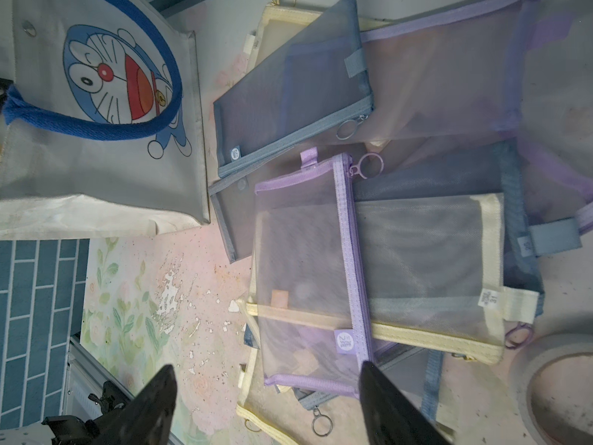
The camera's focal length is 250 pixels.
Operator: How far should I advance the hand so its fingertips are level with the purple-trimmed pouch seen at (313,303)? Use a full sentence.
Robot: Moving straight along its axis, the tool tip reaches the level of the purple-trimmed pouch seen at (313,303) after 0.13 m.
Operator: How far would the fingers have to move in a straight line to touch the canvas bag seen at (76,158)? Use a full sentence.
Robot: The separation between the fingertips and the canvas bag seen at (76,158) measures 0.29 m.
Operator: How far is the purple-trimmed pouch seen at (313,303) displaced sideways from the gripper fingers? Use a full sentence.
Robot: For the fingers to line up with the purple-trimmed pouch seen at (313,303), the hand should shift 0.05 m to the right.
Operator: Relative to the gripper, how far over to the left or right is the tape roll seen at (523,369)? Use a full sentence.
Robot: To be in line with the tape roll seen at (523,369), the fingertips should slide 0.20 m to the right.
Operator: How deep is the tape roll seen at (523,369) relative to the fingertips, in the gripper's pointing direction? Use a full sentence.
Robot: Depth-wise, along the approach, the tape roll seen at (523,369) lies in front of the fingers by 0.07 m.
